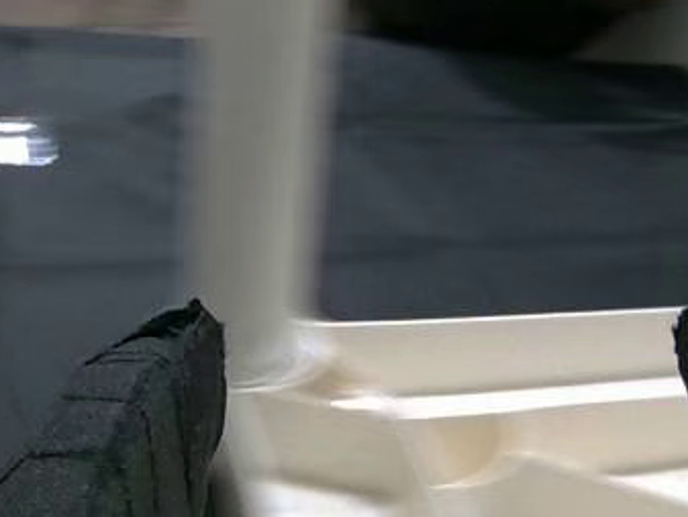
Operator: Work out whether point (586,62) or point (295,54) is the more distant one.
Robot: point (586,62)
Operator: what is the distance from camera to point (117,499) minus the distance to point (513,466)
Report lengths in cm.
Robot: -15.9 cm
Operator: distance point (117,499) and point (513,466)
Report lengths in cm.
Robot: 17.7 cm
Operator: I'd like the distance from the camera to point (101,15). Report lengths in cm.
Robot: 91.7 cm
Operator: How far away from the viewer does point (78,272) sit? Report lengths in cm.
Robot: 34.3 cm
